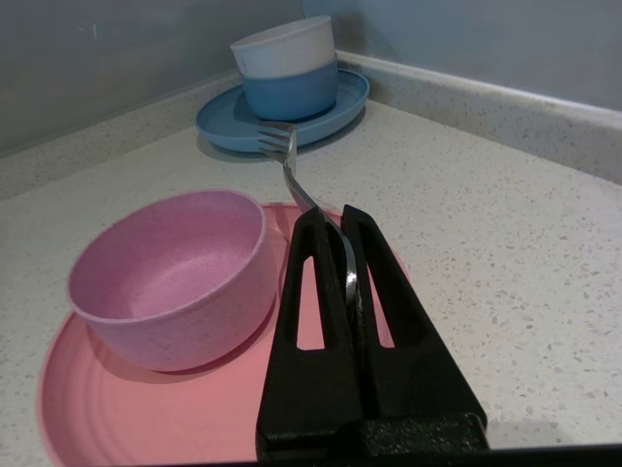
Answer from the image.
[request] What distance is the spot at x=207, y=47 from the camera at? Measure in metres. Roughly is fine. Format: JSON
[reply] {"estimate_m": 0.57}
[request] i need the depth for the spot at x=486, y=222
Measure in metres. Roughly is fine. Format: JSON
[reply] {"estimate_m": 0.32}
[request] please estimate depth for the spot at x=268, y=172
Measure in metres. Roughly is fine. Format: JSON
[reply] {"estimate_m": 0.42}
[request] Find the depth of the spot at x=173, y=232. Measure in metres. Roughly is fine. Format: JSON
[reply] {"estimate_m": 0.29}
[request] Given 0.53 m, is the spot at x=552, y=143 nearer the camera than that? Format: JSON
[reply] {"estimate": true}
